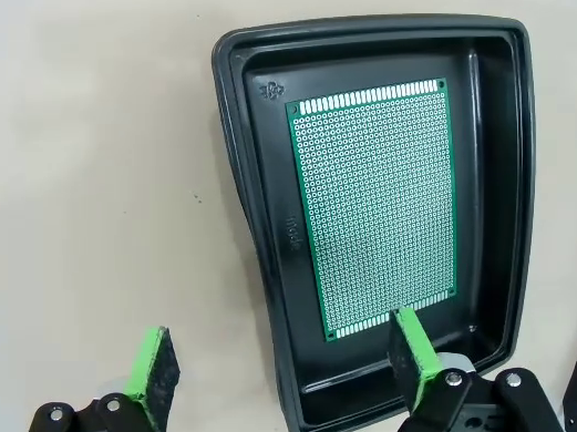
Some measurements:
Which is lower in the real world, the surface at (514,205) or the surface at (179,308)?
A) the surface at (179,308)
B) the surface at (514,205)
A) the surface at (179,308)
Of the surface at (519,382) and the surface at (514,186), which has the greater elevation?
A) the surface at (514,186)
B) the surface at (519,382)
B) the surface at (519,382)
